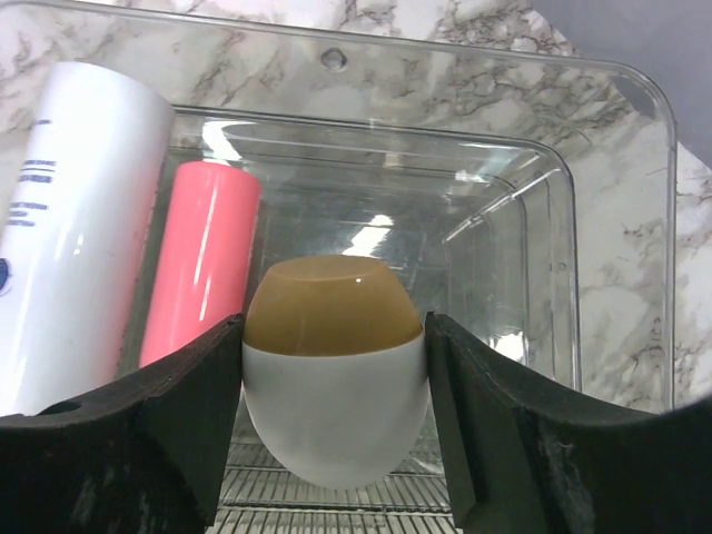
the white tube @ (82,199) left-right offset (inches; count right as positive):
-3
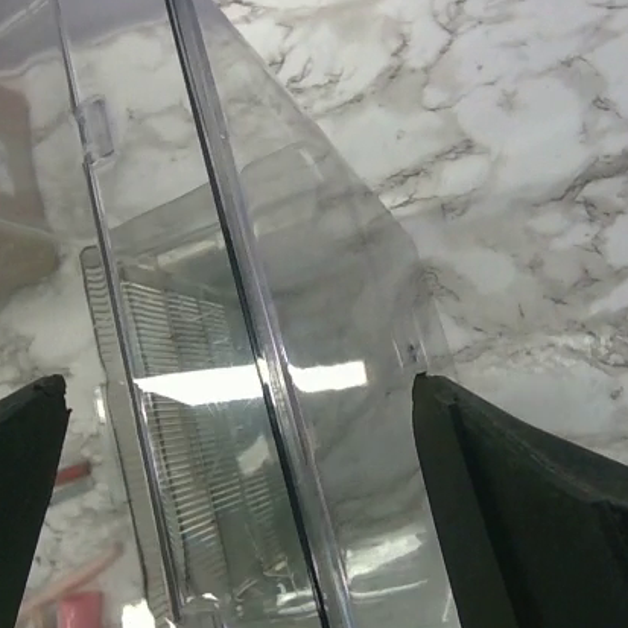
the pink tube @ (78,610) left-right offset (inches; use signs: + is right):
-6
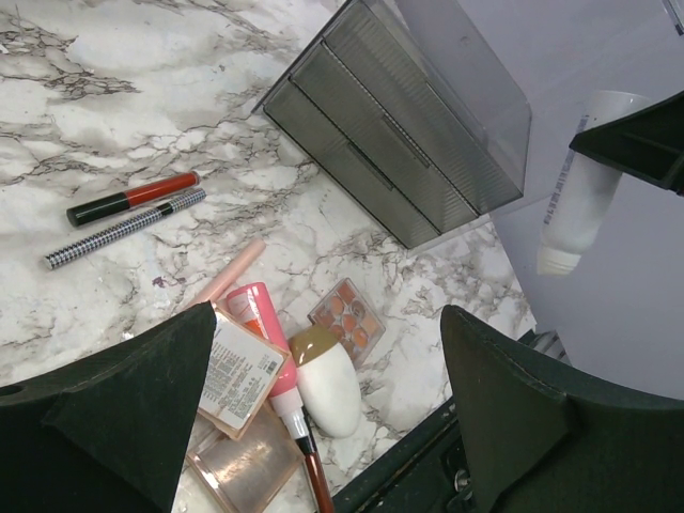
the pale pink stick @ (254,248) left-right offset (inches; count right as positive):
-3
